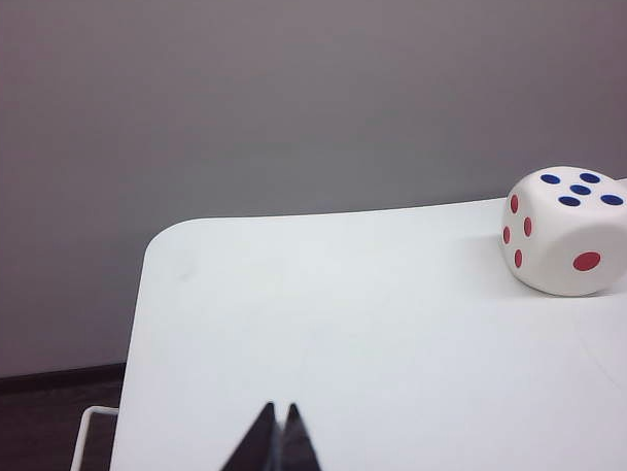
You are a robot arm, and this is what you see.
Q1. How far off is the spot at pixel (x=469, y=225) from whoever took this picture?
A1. 18.8 in

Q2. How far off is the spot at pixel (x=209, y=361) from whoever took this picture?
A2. 13.9 in

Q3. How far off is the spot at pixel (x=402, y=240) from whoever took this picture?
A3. 18.1 in

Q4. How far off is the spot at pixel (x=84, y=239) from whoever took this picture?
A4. 35.9 in

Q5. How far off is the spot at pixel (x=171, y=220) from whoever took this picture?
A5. 35.9 in

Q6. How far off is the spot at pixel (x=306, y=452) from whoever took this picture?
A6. 3.2 in

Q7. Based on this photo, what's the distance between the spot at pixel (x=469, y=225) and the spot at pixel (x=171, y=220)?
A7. 24.2 in

